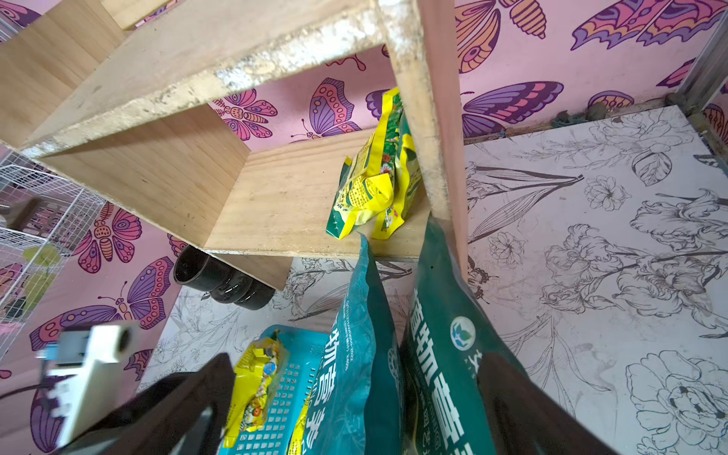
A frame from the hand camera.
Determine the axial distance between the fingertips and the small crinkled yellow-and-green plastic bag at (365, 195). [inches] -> 6.0 in
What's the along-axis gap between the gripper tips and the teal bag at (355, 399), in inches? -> 1.6 in
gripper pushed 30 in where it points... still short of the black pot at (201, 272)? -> nope
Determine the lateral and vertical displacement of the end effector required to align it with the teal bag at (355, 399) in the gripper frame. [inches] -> left 0.1 in; down 3.3 in
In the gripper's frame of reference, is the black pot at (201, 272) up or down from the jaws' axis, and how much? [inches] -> down 7.1 in
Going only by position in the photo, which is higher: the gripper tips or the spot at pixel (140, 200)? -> the spot at pixel (140, 200)
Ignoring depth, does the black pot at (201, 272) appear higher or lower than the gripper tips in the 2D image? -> higher
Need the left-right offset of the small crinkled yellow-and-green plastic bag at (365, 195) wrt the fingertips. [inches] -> right 0.2 in
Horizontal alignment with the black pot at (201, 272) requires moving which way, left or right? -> left
